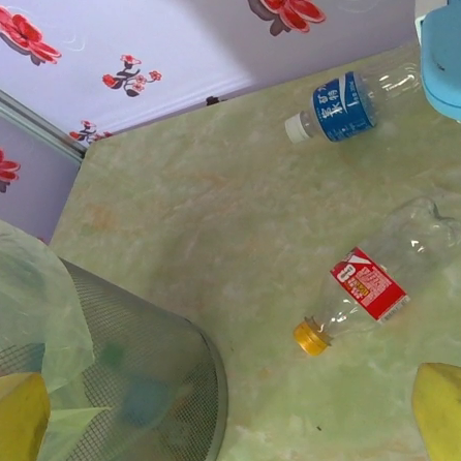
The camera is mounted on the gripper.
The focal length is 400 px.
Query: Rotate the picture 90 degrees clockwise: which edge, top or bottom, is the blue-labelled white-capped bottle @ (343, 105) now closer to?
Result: bottom
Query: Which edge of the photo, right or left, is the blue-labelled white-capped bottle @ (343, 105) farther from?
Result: left
